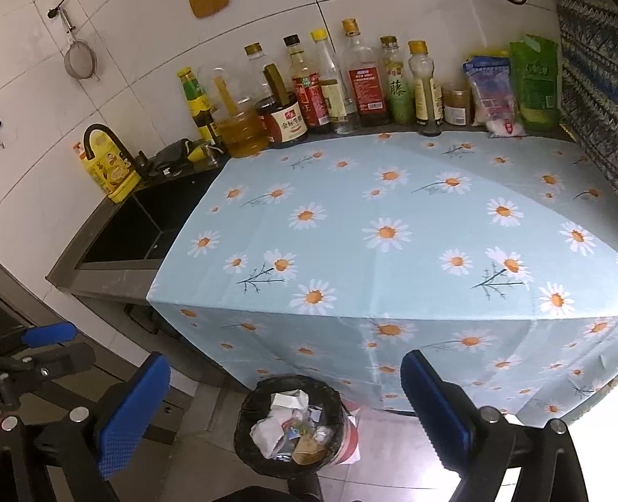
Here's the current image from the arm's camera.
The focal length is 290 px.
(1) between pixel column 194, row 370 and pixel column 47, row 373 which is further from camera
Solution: pixel column 194, row 370
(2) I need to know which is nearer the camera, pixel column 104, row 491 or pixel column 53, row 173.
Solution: pixel column 104, row 491
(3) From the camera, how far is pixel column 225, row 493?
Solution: 81.3 cm
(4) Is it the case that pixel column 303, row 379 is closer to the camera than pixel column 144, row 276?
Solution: no
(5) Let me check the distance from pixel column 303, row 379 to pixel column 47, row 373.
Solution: 55.1 cm
